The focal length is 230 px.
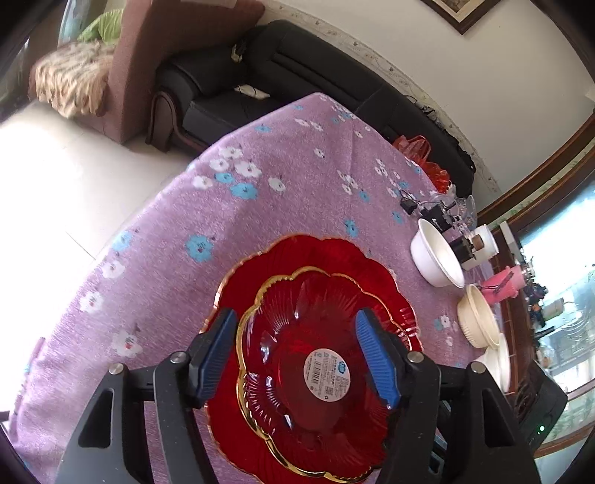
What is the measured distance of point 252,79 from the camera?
3.467 ft

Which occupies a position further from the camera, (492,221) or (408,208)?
(492,221)

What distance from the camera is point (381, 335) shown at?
9.1cm

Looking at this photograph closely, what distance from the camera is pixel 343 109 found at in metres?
0.509

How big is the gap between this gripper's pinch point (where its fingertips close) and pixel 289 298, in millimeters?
34

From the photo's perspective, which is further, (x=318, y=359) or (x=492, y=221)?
(x=492, y=221)

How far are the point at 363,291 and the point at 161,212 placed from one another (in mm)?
190

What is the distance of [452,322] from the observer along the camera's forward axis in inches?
12.92

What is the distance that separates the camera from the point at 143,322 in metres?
0.120

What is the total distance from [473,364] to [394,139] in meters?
1.421

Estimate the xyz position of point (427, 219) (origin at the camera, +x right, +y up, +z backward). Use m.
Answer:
(0.272, 0.067, -0.422)

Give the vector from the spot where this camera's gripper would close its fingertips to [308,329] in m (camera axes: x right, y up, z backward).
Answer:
(0.009, -0.026, -0.041)

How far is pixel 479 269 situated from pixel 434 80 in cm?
134.8

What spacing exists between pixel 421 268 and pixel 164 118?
127.4cm

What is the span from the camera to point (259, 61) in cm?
98.7

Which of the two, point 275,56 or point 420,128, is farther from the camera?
point 420,128

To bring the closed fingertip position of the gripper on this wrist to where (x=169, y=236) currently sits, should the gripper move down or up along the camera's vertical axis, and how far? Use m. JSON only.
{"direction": "up", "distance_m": 0.046}

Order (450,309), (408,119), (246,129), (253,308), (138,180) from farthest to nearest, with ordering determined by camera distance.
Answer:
1. (408,119)
2. (138,180)
3. (450,309)
4. (246,129)
5. (253,308)

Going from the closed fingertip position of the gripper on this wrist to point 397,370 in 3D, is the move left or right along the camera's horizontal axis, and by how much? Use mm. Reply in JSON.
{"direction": "right", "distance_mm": 36}

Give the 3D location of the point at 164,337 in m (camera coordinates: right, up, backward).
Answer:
(-0.087, -0.057, -0.124)

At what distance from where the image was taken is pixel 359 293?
0.199 m

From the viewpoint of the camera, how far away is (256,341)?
137mm

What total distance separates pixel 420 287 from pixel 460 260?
201 mm

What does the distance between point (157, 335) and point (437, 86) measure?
182.6 cm

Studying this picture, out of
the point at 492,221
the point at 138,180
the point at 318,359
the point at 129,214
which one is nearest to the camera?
the point at 318,359

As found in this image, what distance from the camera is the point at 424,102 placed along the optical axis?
115.8cm

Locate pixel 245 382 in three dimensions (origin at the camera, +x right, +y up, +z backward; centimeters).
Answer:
(-3.2, -8.0, -12.2)
